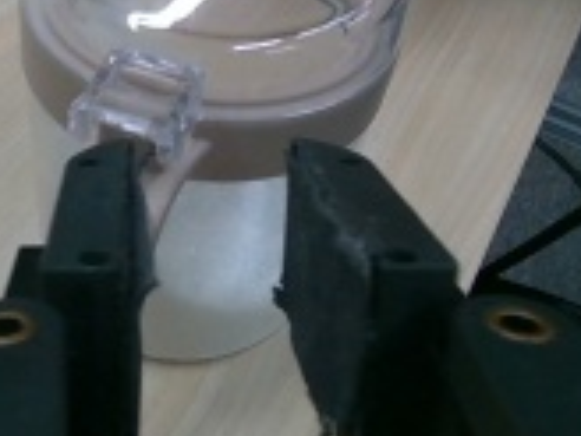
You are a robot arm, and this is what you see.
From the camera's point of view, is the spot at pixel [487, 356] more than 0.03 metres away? yes
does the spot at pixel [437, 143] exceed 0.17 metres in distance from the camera yes
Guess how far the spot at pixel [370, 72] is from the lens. 0.149 metres
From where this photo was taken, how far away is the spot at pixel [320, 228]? 0.092 metres
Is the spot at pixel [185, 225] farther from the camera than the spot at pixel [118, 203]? yes
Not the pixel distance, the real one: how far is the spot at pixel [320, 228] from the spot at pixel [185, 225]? 0.070 metres
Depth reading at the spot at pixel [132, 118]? 0.115 metres
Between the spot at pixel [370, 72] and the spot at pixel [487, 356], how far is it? 0.087 metres
